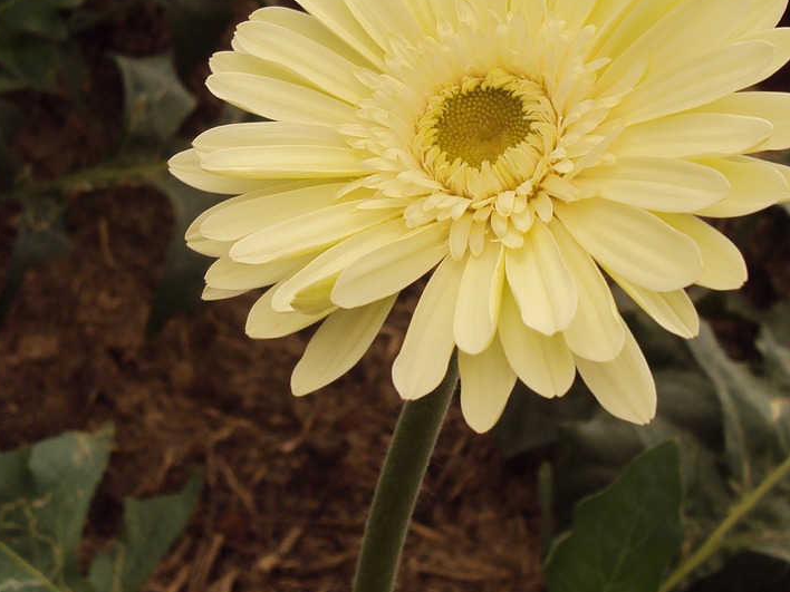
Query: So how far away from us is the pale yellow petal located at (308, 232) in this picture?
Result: 26.0 centimetres
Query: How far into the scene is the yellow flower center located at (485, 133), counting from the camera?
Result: 27.9 centimetres
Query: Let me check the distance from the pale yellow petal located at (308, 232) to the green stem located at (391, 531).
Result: 6.2 centimetres
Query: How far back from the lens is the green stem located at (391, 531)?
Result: 29.1 centimetres
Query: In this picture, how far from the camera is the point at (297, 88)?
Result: 27.8 centimetres
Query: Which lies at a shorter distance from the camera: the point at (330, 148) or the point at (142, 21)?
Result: the point at (330, 148)
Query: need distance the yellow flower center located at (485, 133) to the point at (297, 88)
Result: 3.2 centimetres
